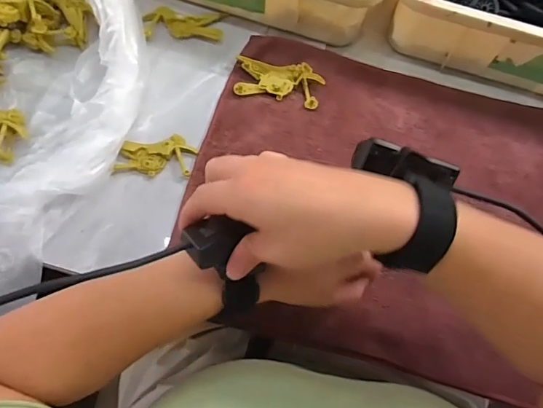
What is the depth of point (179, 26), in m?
0.534
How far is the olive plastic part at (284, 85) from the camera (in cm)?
51.7
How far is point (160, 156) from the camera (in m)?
0.474
